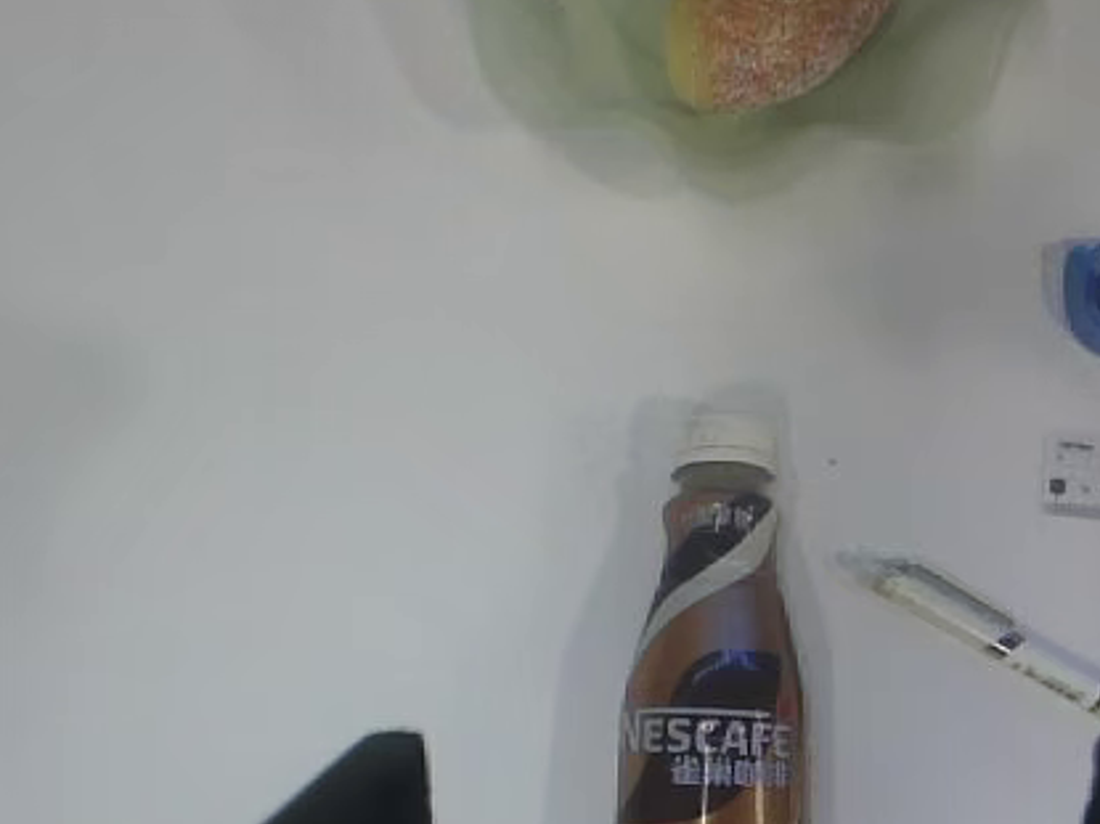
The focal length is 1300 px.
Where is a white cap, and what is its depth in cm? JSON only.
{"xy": [719, 435], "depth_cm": 41.1}
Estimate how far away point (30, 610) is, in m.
0.41
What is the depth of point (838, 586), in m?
0.44
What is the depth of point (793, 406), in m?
0.45
